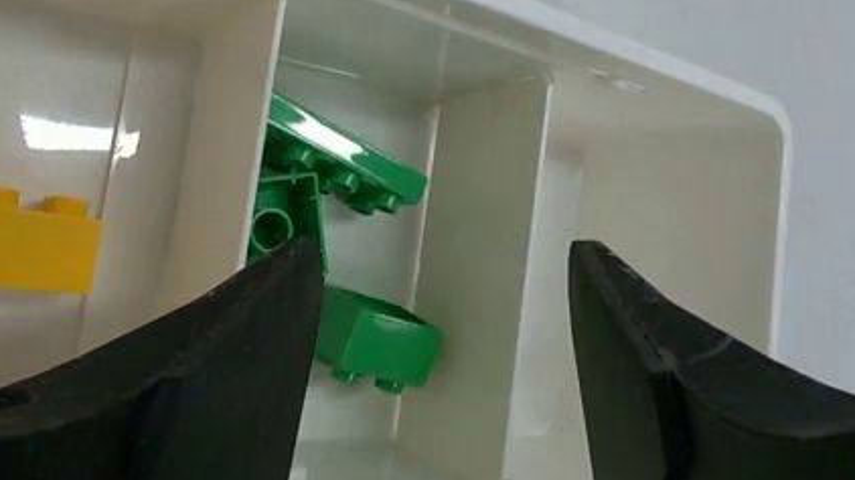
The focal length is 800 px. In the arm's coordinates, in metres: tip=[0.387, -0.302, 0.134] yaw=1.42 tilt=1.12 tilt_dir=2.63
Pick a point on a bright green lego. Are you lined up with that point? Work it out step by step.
Bright green lego: at (304, 144)
Spot straight below the gripper: (237, 259)
Gap right in the image ≈ 0.007 m
Gap up in the image ≈ 0.032 m
Image right, in the arm's axes = (cos(yaw), sin(yaw)) = (cos(1.42), sin(1.42)) = (0.150, 0.989)
Image up, in the arm's axes = (-sin(yaw), cos(yaw)) = (-0.989, 0.150)
Move = gap right · image right + gap up · image up = 0.007 · (0.150, 0.989) + 0.032 · (-0.989, 0.150) = (-0.031, 0.012) m
New position = tip + move = (0.387, -0.302) + (-0.031, 0.012) = (0.356, -0.290) m
Length of the move = √((-0.031)² + 0.012²) = 0.033 m
Lined up (within 0.02 m)? 0.033 ≥ 0.02, so no
